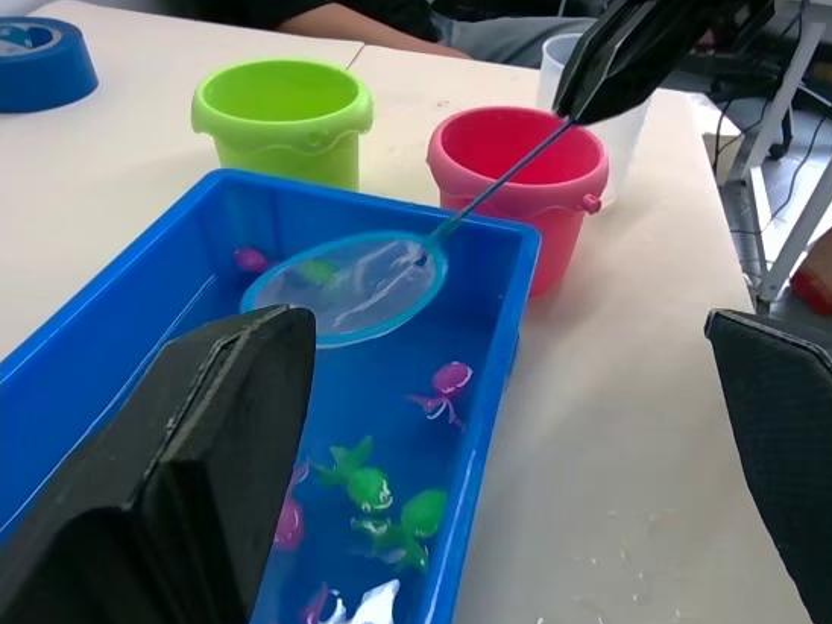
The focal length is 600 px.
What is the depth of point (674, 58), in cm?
24.1
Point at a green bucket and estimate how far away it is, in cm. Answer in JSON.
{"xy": [275, 132], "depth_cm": 36.7}
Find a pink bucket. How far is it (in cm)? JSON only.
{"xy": [480, 141], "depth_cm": 40.2}
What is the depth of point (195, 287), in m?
0.319
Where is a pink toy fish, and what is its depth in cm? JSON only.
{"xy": [453, 377], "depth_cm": 32.3}
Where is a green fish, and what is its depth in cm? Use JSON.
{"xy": [366, 483], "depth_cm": 26.5}
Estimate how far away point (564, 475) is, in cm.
29.6
